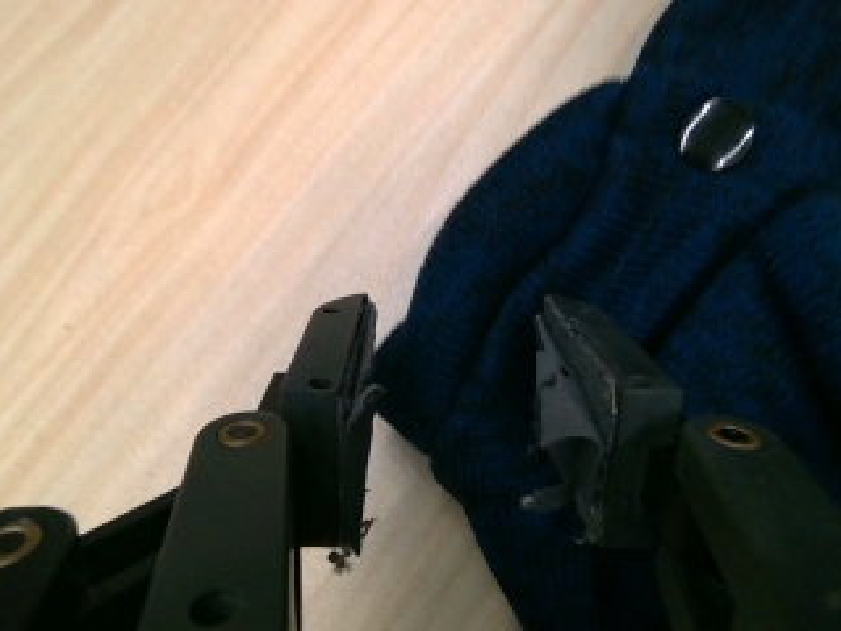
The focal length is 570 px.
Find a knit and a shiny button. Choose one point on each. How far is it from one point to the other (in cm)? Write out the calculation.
Knit: pixel (773, 293), depth ≈ 9.4 cm
Shiny button: pixel (721, 135), depth ≈ 10.0 cm
Difference across the image ≈ 2.9 cm
Depth difference = 10.0 − 9.4 = 0.6 cm
Straight-line distance = √(difference across the image² + depth difference²) = √(2.9² + 0.6²) = 3.0 cm
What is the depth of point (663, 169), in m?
0.10
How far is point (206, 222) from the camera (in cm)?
14.6
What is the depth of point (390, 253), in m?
0.13
